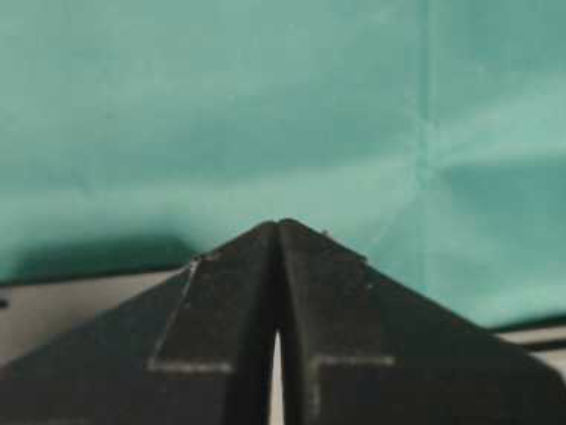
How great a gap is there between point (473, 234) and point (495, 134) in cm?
4.0

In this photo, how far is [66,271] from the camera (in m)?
0.352

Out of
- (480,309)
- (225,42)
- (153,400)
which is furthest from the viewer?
(480,309)

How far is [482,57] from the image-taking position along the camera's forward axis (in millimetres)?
347

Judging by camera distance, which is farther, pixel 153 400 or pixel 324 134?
pixel 324 134

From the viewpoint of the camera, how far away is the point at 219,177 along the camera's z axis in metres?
0.348

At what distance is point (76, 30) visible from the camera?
12.68 inches

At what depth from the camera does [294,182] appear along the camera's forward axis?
35.3 cm

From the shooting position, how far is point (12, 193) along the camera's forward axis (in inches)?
13.33

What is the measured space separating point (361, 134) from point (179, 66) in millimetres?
71

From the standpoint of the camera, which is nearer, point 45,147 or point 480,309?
point 45,147

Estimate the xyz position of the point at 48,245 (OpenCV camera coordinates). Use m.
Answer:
(-0.084, 0.012, 0.347)

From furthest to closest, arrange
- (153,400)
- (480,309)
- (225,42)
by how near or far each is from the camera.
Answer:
(480,309), (225,42), (153,400)

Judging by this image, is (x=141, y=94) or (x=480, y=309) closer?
(x=141, y=94)

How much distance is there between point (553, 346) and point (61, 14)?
9.15 inches

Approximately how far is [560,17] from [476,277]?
10.4 cm

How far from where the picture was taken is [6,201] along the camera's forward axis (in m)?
0.339

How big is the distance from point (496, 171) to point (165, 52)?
0.132 m

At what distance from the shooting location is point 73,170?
339 mm

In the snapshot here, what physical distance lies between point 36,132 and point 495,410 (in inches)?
10.71

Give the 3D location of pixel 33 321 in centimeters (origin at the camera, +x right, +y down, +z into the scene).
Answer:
(-9.1, 4.0, 35.1)

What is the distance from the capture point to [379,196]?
1.183 ft

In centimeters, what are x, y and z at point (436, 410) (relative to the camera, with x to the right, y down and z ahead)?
(1.3, 1.7, 8.4)
